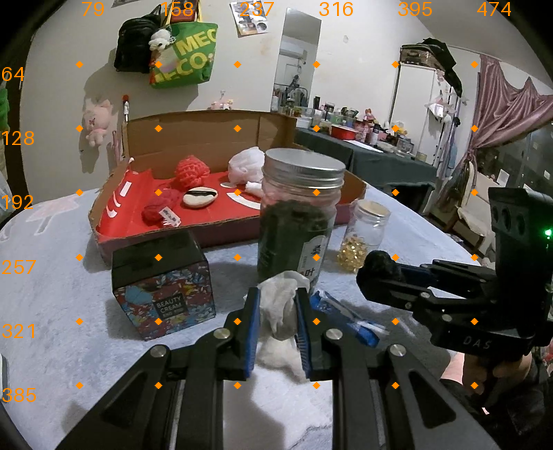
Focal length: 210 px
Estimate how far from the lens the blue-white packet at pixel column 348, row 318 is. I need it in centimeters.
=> 16.4
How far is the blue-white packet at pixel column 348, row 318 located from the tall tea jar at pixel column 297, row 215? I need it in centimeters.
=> 10.0
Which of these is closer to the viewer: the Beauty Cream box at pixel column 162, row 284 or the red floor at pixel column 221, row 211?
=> Beauty Cream box
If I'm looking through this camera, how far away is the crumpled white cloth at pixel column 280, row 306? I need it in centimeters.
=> 11.3
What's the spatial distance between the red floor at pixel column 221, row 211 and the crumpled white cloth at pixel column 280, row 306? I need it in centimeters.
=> 21.5
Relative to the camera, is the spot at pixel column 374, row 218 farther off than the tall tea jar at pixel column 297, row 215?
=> Yes
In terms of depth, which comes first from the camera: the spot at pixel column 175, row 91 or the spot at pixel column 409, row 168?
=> spot at pixel column 175, row 91
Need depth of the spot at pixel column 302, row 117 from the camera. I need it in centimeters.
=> 127.8
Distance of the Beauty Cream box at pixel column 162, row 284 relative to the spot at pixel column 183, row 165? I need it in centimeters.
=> 28.1
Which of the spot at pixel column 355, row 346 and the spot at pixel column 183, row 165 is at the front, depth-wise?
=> spot at pixel column 355, row 346
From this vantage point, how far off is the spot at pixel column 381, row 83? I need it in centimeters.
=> 139.0
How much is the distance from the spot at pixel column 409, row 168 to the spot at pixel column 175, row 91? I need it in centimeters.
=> 150.4
